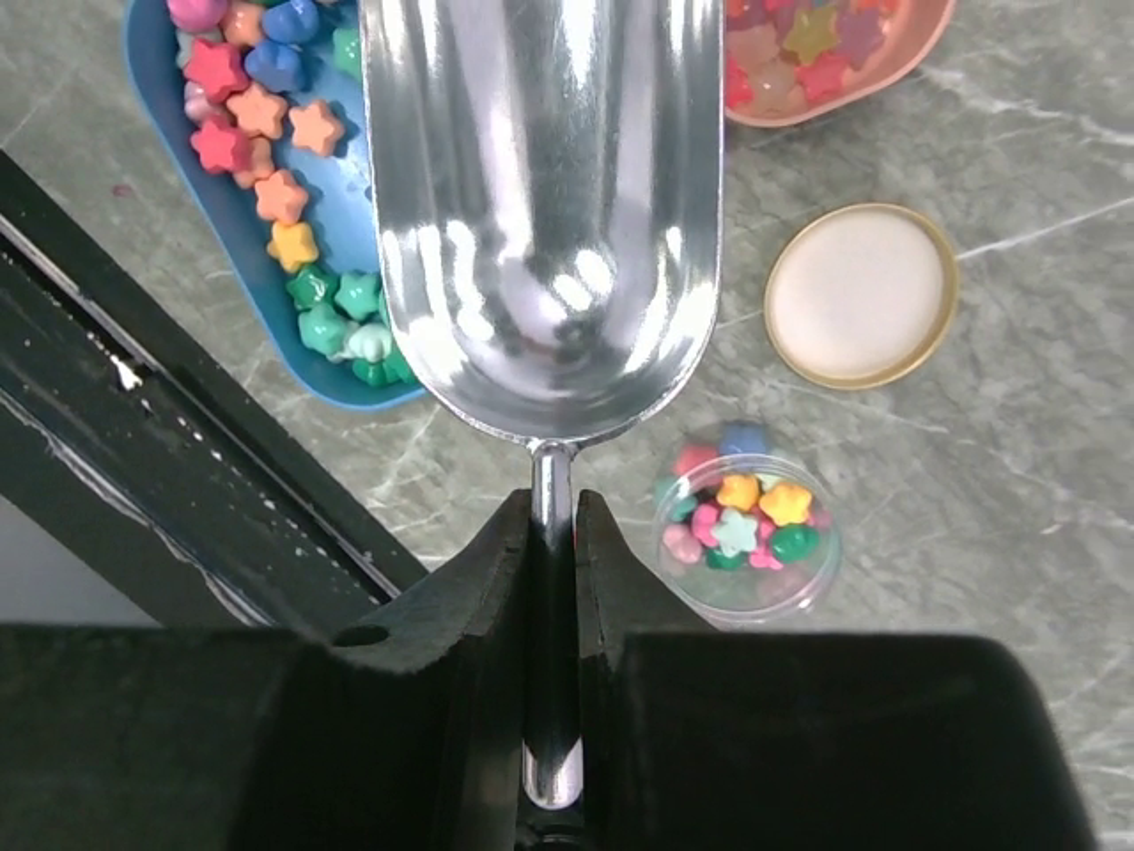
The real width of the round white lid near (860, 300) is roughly 9 cm.
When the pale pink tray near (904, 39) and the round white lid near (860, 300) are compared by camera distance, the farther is the round white lid.
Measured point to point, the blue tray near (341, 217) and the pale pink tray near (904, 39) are 25 cm apart.
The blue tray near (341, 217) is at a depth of 32 cm.
